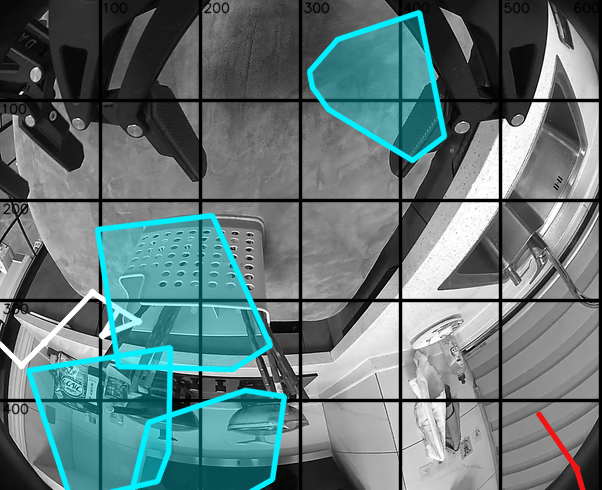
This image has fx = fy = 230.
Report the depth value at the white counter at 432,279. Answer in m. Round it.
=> Approx. 0.40 m.
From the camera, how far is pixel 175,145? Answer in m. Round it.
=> Approx. 0.07 m.
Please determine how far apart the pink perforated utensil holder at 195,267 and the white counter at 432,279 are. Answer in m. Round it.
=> Approx. 0.41 m.
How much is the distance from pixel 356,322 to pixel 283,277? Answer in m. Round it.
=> Approx. 0.26 m.
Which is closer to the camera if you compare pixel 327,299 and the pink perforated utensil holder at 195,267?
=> The pink perforated utensil holder at 195,267.
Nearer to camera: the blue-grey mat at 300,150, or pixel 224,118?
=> Pixel 224,118.
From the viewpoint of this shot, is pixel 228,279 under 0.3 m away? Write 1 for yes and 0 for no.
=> 1
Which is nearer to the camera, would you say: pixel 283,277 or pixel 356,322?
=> Pixel 283,277.
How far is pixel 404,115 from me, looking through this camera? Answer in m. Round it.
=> Approx. 0.23 m.
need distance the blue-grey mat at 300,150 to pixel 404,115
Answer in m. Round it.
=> Approx. 0.14 m.
